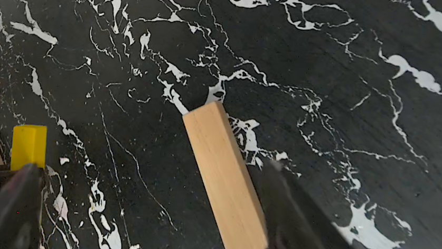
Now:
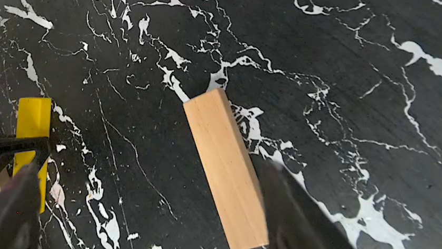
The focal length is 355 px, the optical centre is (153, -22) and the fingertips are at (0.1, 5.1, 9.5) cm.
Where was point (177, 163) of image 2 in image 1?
[177, 175]
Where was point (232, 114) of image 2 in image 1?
[230, 126]
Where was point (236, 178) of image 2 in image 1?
[233, 188]
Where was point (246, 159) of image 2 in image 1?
[243, 170]
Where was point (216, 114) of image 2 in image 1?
[214, 127]
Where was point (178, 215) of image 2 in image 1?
[178, 226]
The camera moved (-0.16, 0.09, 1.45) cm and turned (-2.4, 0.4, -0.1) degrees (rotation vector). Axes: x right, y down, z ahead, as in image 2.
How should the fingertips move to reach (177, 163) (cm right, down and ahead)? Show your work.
Match in image 1: (177, 175)
Lens distortion: small
Without the rotation = (177, 175) rotated by (2.4, -0.4, 0.1) degrees = (174, 156)
Shift in y = 156 - 163 = -7 px, too small to triangulate
Depth by eye ≈ 26.6 cm
Right of the camera ≈ 1.8 cm
Down from the camera ≈ 13.0 cm
From the fingertips = (right, down, depth) - fingertips = (1.8, 13.0, 26.6) - (0.1, 5.1, 9.5) = (1.7, 7.9, 17.1) cm
If I closed now, would that point be between the fingertips? no
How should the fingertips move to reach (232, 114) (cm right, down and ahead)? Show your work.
Match in image 1: (230, 126)
Lens distortion: small
Without the rotation = (230, 126) rotated by (2.4, -0.4, 0.1) degrees = (226, 109)
Shift in x = 226 - 232 = -6 px, too small to triangulate
Depth by eye ≈ 24.6 cm
Right of the camera ≈ 5.5 cm
Down from the camera ≈ 8.8 cm
From the fingertips = (right, down, depth) - fingertips = (5.5, 8.8, 24.6) - (0.1, 5.1, 9.5) = (5.4, 3.7, 15.1) cm
If I closed now, would that point be between the fingertips? no
